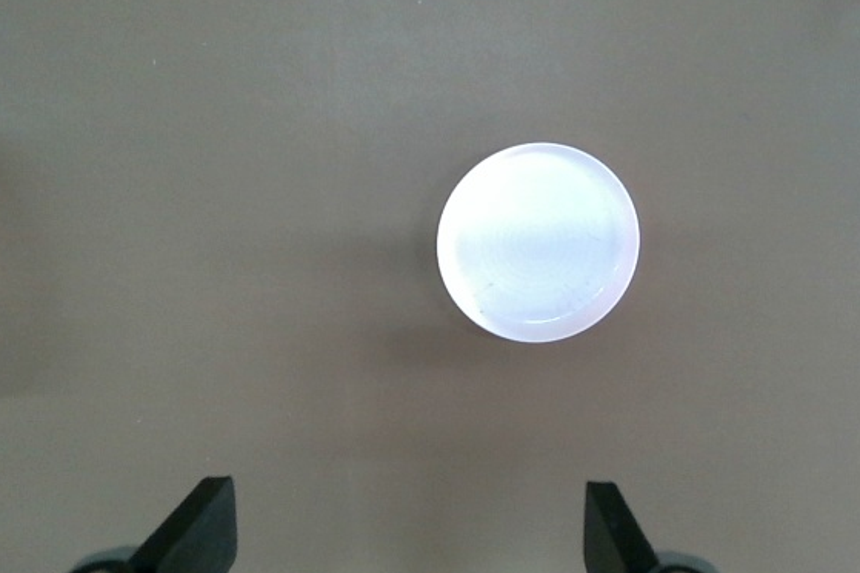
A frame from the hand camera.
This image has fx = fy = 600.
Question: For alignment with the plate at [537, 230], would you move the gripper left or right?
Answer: right

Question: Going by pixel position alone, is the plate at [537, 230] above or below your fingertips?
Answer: above

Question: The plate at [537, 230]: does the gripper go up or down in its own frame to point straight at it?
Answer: up

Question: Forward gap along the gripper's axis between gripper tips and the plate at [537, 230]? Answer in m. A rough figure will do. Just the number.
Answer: 0.40

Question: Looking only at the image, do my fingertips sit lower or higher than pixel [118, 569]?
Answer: higher

